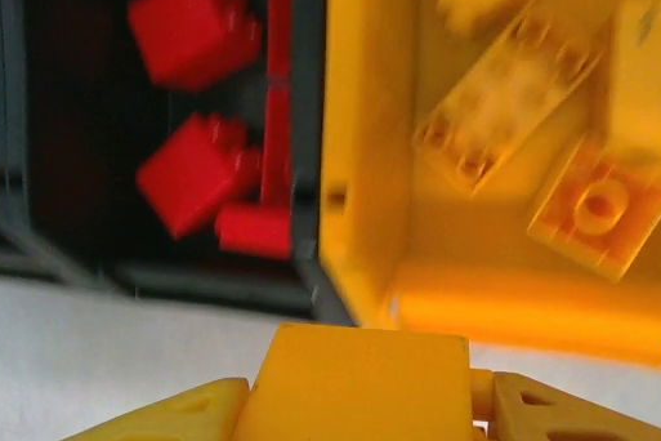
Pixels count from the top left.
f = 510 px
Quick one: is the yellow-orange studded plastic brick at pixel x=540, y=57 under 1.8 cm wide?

no

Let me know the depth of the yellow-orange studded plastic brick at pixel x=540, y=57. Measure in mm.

approximately 176 mm

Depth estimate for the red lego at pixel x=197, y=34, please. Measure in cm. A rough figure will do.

approximately 20 cm

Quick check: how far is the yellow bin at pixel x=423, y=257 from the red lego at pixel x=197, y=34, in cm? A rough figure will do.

approximately 13 cm

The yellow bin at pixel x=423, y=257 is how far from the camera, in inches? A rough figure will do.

approximately 8 in

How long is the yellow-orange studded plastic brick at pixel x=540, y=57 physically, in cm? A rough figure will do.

approximately 7 cm

